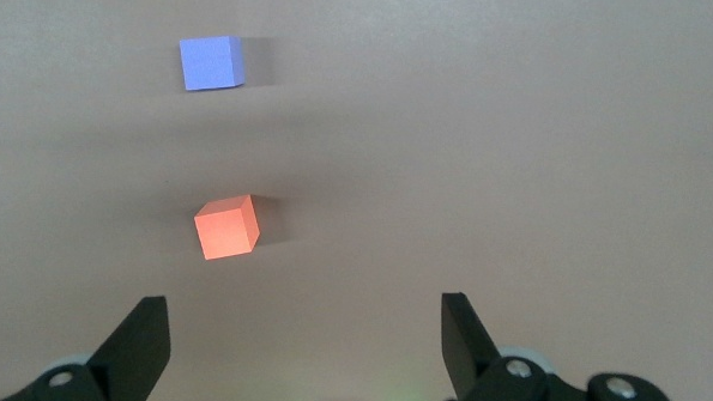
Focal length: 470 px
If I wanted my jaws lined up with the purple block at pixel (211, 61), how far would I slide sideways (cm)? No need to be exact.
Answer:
I'd say 13 cm to the left.
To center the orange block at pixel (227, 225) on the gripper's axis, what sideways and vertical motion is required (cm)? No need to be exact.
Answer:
The gripper should go 12 cm to the left and 11 cm down.
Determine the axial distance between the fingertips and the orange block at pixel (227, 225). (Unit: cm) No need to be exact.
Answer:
Approximately 41 cm.
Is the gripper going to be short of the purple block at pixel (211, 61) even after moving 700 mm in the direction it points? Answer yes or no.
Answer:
no
